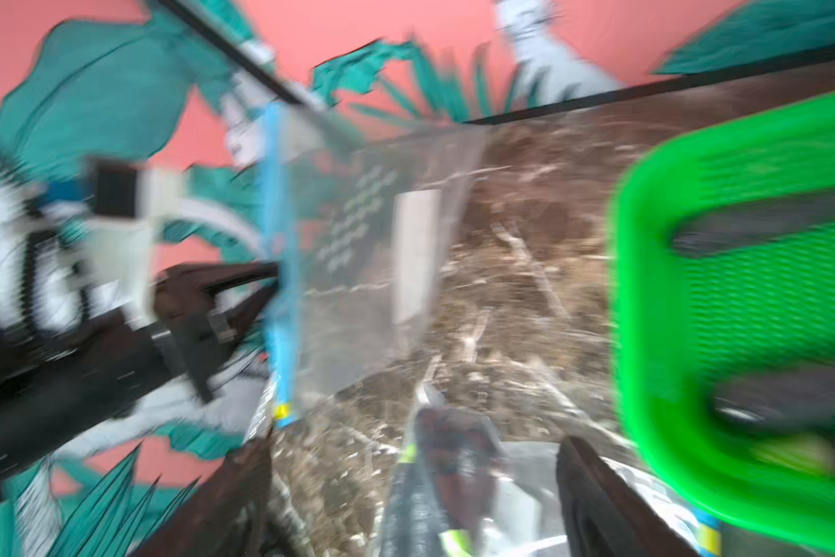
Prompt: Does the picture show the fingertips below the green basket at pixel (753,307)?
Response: Yes.

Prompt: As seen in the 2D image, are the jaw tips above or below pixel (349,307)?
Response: The jaw tips appear below pixel (349,307) in the 2D image.

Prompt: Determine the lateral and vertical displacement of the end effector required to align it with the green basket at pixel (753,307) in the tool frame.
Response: You'd move 29.5 cm to the right and 8.6 cm down.

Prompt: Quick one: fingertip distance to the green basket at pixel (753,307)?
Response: The green basket is 36.1 cm away.

